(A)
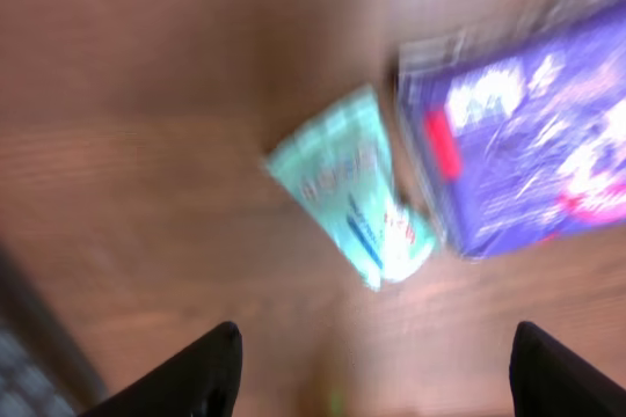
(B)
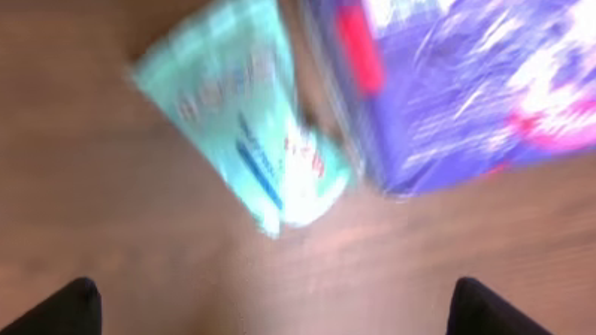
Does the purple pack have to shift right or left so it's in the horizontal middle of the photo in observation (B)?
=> left
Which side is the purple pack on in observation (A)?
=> right
